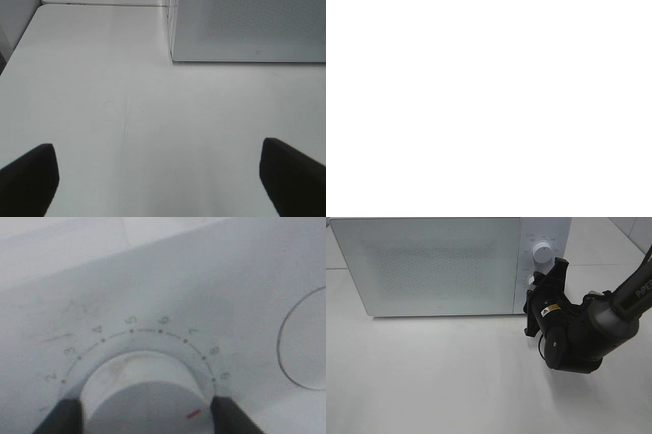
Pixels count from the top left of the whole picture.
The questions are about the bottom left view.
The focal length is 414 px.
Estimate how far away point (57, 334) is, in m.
0.115
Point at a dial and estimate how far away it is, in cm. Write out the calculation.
Location: (142, 433)
Edge pixels: (83, 423), (212, 421)
Size in pixels = sqrt((212 - 83)**2 + (423 - 421)**2) = 129 px
True size ~ 3.3 cm
Distance from the camera = focal length * true size / size in pixels = 414 * 3.3 / 129 = 10.6 cm
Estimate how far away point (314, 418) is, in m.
0.150
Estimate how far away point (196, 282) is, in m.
0.119
